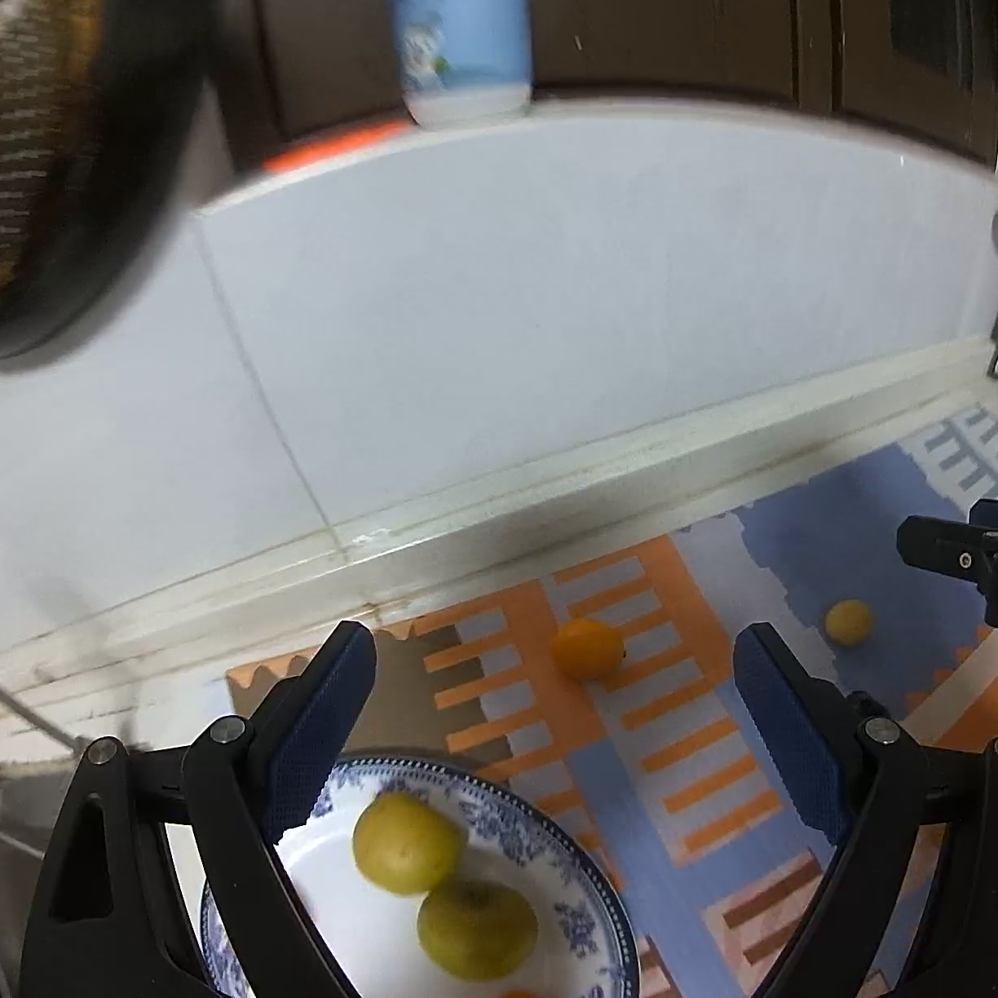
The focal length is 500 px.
<question>Someone says the small yellow fruit located at [408, 849] is farther from the camera than the orange fruit located at [585, 650]. Are they right?</question>
<answer>no</answer>
<question>To line the orange fruit located at [585, 650] up horizontally with the small yellow fruit located at [408, 849] in the image, which way should it slide, right or left?</question>
<answer>left</answer>
<question>Suppose the picture is spun 180°: on which side of the small yellow fruit located at [408, 849] does the orange fruit located at [585, 650] land, left or right?</question>
<answer>left</answer>
